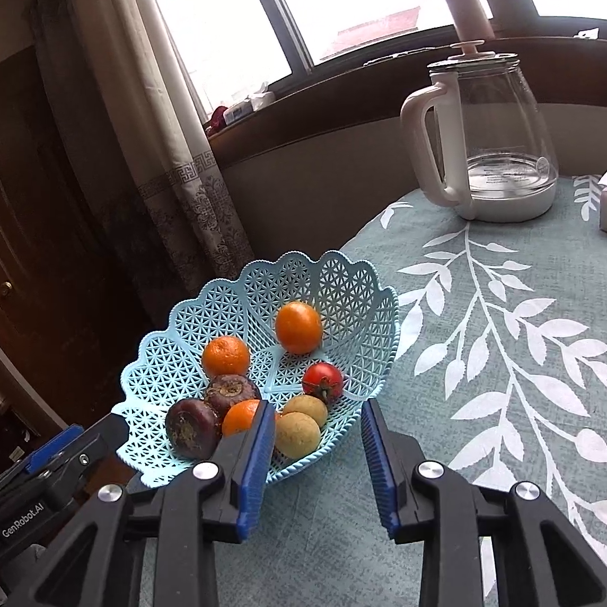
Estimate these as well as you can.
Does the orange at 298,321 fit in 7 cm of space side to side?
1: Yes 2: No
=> 1
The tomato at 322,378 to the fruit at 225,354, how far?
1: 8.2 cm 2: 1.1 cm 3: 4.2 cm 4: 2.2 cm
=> 1
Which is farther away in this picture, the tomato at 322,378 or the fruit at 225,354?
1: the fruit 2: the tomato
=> 1
